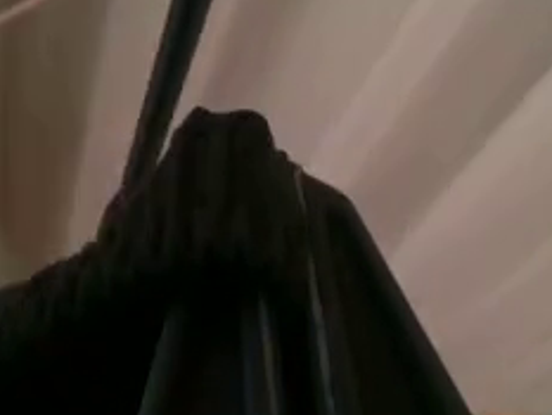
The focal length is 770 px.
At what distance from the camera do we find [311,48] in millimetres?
762

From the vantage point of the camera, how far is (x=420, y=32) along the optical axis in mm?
722

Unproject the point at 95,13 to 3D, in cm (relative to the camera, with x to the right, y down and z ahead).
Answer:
(-15.2, -16.4, 64.9)

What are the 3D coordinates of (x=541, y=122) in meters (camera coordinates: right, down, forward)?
(0.273, -0.087, 0.823)

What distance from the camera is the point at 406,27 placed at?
2.357 feet

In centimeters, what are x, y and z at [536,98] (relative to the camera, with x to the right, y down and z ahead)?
(25.8, -10.8, 79.1)

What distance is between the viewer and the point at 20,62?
77.5cm

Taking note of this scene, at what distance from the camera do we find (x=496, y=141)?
0.852 metres

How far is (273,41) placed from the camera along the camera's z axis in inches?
30.64

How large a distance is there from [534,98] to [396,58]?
14.9 cm

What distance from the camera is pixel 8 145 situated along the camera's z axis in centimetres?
90.7

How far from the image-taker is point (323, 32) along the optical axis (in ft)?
2.431

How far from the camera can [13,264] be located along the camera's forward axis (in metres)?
1.145
